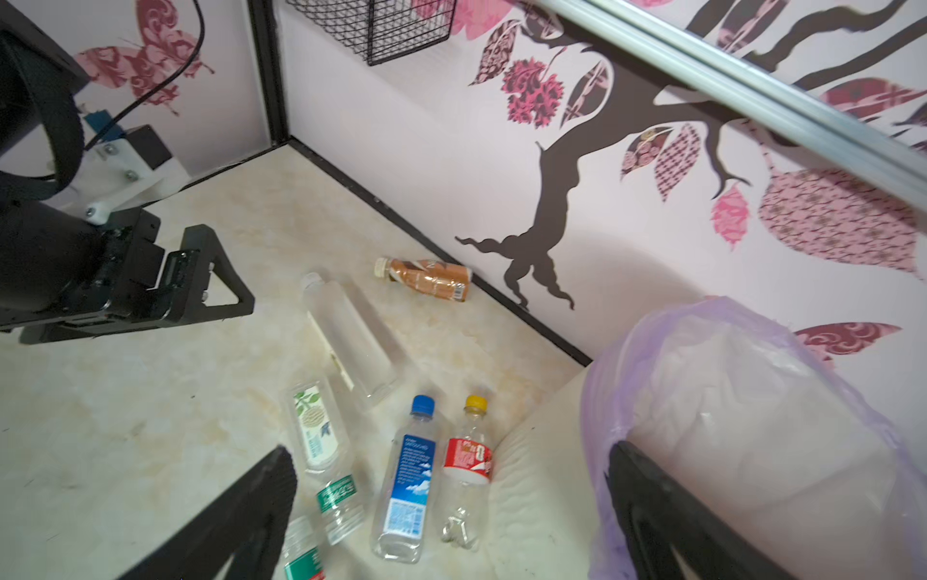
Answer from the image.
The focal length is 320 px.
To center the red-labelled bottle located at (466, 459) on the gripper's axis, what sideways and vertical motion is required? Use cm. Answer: Move 2 centimeters right and 27 centimeters down.
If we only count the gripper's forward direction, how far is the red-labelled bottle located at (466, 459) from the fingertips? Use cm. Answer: 19 centimeters forward.
